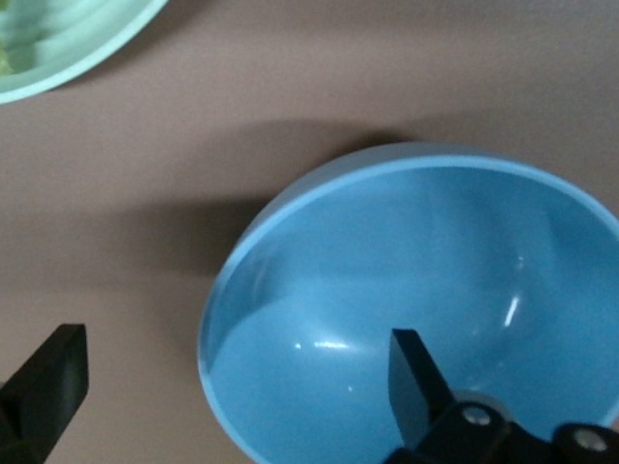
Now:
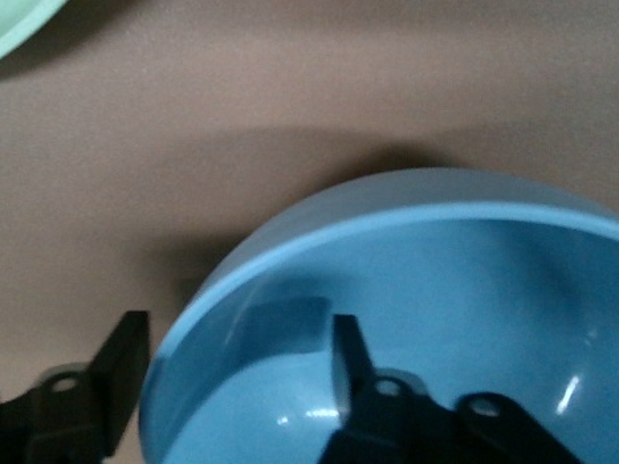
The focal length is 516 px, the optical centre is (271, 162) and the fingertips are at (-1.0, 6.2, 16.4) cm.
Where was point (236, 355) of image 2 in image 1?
[260, 294]
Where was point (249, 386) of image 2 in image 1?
[270, 319]
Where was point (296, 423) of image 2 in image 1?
[306, 348]
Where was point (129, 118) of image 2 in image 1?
[169, 116]
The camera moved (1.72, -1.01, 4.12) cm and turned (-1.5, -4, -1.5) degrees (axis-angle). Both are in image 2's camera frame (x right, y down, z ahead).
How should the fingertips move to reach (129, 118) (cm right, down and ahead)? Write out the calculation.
Same point in image 1: (169, 116)
Lens distortion: small
With the camera's turn undone = (169, 116) rotated by (1.5, 4, 1.5) degrees = (207, 101)
Disparity in x = 207 - 129 = 78 px
Pixels from centre = 207 - 271 = -64 px
Depth = (focal length * move right - pixels from centre * move ahead) / disparity = (516 * 1.72 - (-64) * 4.12) / 78 = (887.52 - (-263.68)) / 78 = 1151.2 / 78 = 14.8 cm
Right of the camera = (x - centre x) * depth / focal length = (129 - 271) * 14.8 / 516 = -4.1 cm
Down from the camera = (y - centre y) * depth / focal length = (118 - 162) * 14.8 / 516 = -1.3 cm
Offset = (right, down, depth) - fingertips = (-4.1, -1.3, 14.8) - (-1.0, 6.2, 16.4) = (-3.1, -7.5, -1.6) cm
Is that point where the fingertips would close? no
